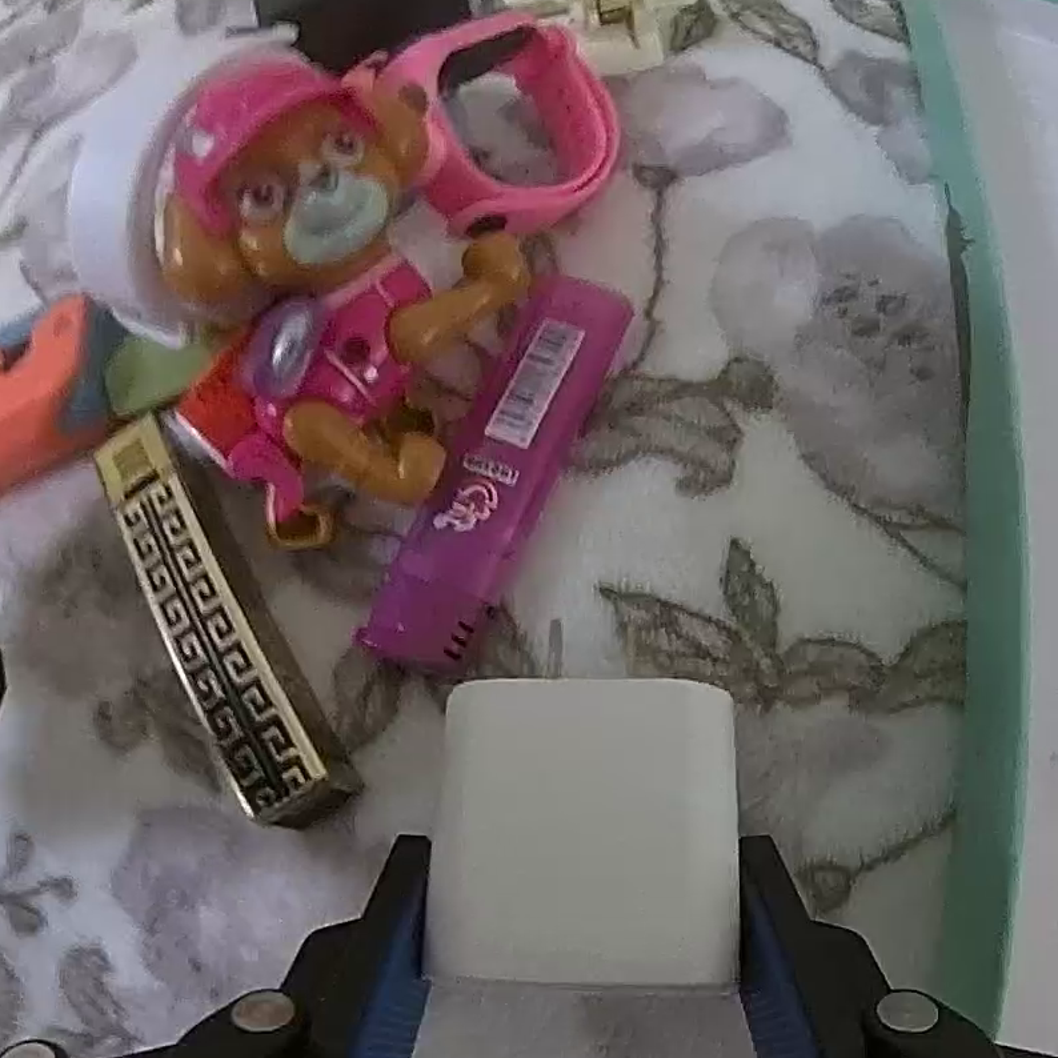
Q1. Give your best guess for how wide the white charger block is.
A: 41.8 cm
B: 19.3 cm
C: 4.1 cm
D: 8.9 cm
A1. C

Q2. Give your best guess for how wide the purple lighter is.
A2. 1.9 cm

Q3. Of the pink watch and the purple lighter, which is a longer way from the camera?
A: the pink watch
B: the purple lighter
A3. A

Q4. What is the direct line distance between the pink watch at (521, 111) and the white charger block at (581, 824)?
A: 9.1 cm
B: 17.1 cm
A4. B

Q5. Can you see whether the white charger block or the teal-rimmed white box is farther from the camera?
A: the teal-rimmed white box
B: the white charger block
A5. A

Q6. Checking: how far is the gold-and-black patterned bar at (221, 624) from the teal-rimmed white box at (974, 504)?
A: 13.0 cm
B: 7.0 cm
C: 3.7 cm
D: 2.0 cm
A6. A

